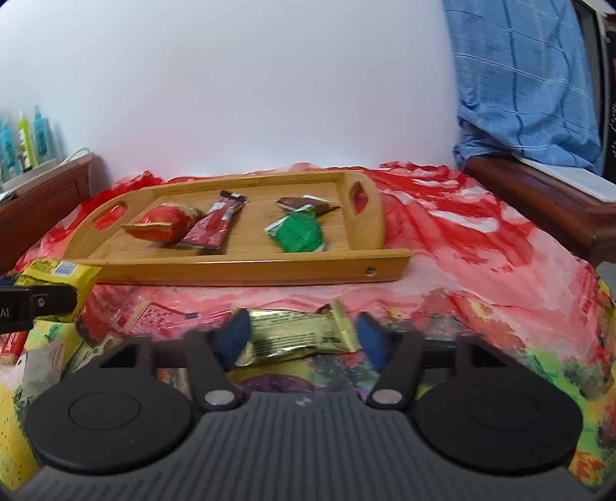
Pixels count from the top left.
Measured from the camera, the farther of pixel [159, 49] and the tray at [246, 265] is pixel [159, 49].
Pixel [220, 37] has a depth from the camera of 20 inches.
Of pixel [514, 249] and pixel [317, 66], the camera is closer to pixel [514, 249].
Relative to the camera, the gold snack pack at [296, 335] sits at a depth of 6 inches.
